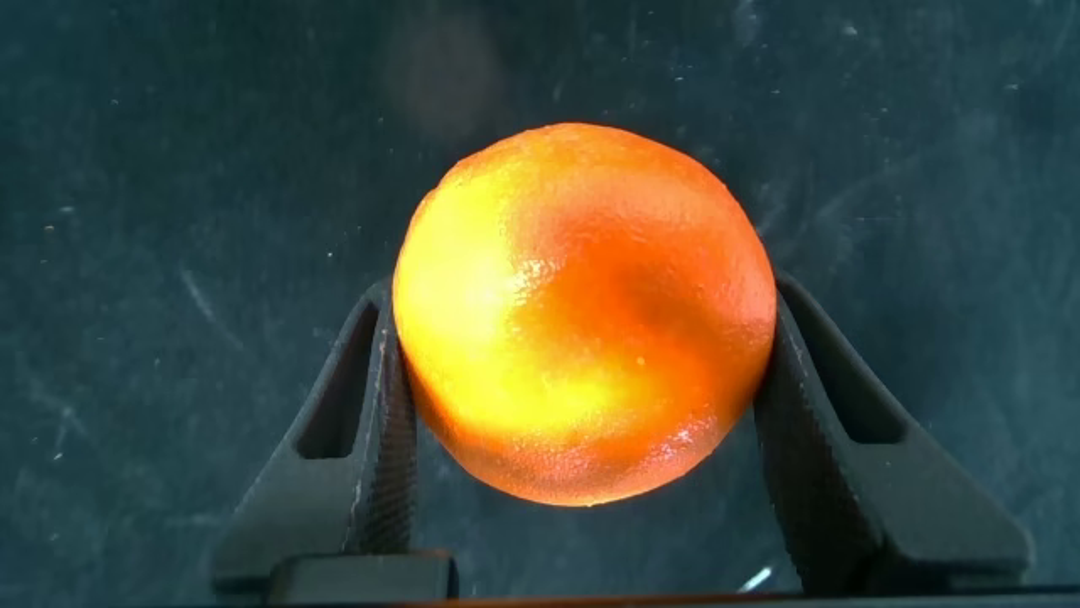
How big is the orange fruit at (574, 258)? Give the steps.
Actual size ≈ 6.5 cm
Edge pixels: (543, 129), (631, 495)
Size in the image = √((631 - 543)² + (495 - 129)²) = 376 px
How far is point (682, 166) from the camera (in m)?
0.09
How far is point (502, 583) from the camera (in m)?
0.18
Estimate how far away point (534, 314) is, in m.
0.08
